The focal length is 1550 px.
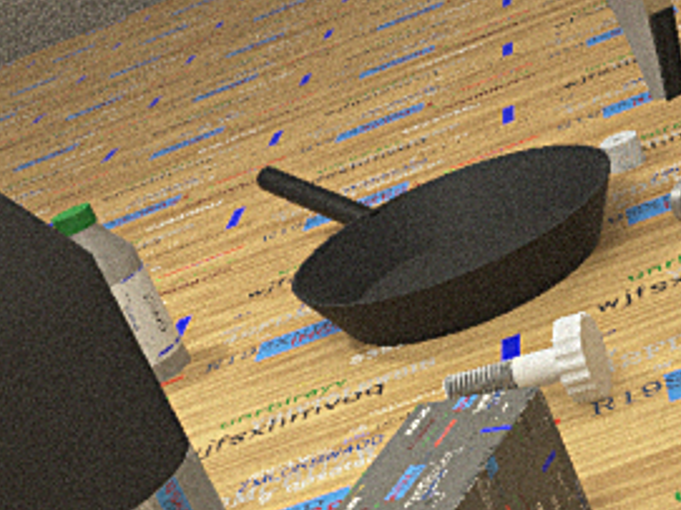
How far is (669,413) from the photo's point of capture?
30.68 inches

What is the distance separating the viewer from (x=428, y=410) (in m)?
0.721

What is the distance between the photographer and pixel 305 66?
7.061 feet

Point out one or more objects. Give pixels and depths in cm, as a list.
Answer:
- pan (451, 242): 117.1 cm

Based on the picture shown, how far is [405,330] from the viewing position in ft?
3.312

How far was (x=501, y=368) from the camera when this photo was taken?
841 mm

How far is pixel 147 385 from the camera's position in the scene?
1.831ft
